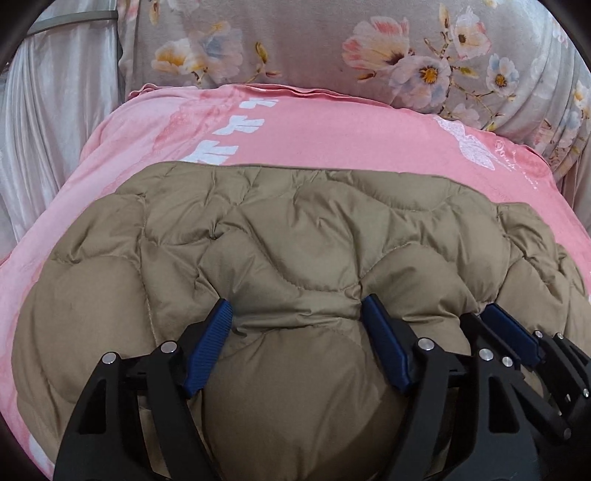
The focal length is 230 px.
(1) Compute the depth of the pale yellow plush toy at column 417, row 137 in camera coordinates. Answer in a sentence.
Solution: The camera can't see the pale yellow plush toy from here.
(2) what depth is the tan quilted puffer jacket at column 295, row 229 at
Answer in a sentence.
Solution: From the lens, the tan quilted puffer jacket at column 295, row 229 is about 12.7 centimeters away.
(3) What's the camera's distance to the pink blanket at column 332, row 140? Answer in a sentence.
Solution: The pink blanket at column 332, row 140 appears at a camera distance of 38.1 centimeters.
